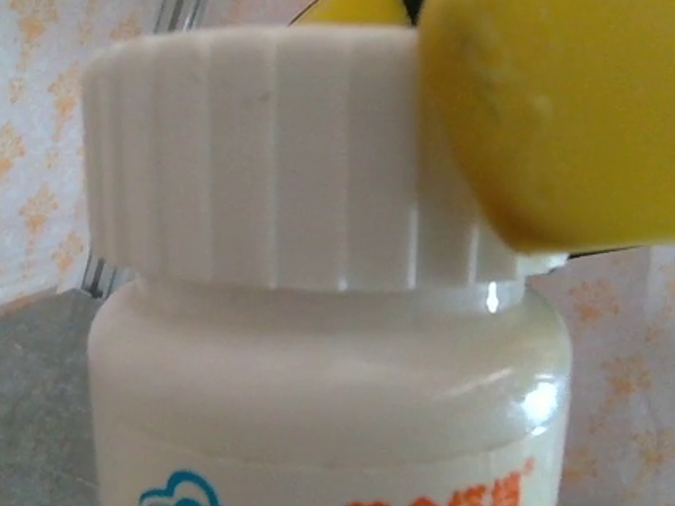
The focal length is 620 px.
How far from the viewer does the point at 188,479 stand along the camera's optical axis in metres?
0.052

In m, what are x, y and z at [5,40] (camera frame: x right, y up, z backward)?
(-0.269, 0.172, -0.506)

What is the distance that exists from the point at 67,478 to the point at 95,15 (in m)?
0.425

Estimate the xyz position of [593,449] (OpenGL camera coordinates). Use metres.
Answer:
(0.300, -0.231, -0.717)

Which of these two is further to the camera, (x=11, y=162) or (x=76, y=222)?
(x=76, y=222)

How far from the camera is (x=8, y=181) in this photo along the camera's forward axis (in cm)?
57.3

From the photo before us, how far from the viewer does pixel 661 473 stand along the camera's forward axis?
70.8 cm

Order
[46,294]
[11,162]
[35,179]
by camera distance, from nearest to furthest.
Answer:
[11,162]
[35,179]
[46,294]

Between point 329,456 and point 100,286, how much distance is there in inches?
30.82

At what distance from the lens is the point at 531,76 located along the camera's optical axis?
0.113ft

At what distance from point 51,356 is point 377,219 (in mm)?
594

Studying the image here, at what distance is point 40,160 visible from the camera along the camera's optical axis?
0.606 meters

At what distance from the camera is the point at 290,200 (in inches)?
1.97

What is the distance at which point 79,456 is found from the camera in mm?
458

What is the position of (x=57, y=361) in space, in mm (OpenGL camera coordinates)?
(-262, -101, -568)

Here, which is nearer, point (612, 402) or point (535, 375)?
point (535, 375)

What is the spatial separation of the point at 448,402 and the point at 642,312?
2.340 ft

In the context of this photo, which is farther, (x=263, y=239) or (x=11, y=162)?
(x=11, y=162)

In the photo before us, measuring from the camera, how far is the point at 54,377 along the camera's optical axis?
21.29 inches

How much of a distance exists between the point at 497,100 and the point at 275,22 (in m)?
0.717

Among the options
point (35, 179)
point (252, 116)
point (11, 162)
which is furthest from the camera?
point (35, 179)

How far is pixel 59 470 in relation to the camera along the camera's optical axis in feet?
1.427
